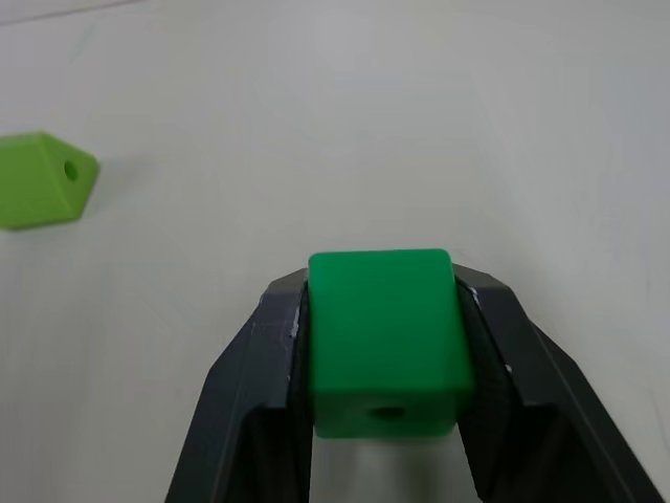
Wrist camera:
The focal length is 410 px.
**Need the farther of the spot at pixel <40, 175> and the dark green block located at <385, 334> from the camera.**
the spot at pixel <40, 175>

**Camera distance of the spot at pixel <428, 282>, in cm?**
7.7 centimetres

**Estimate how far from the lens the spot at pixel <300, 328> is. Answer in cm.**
7.0 centimetres

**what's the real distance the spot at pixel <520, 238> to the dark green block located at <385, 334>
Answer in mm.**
62 millimetres

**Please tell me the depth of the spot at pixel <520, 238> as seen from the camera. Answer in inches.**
4.5 inches

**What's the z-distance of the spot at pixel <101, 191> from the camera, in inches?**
6.3 inches

